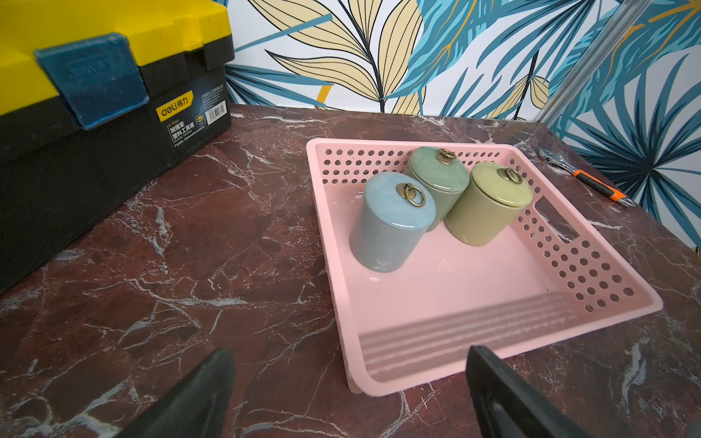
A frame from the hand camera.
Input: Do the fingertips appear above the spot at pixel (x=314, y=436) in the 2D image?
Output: Yes
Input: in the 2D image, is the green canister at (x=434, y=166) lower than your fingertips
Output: No
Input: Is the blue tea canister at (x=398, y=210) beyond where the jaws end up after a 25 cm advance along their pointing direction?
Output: No
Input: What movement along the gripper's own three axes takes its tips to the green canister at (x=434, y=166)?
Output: Right 10.4 cm, up 0.4 cm and forward 23.3 cm
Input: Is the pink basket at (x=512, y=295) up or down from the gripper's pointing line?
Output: Down
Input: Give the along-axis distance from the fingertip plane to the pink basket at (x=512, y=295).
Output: 18.1 cm
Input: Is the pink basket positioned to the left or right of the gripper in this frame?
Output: Right
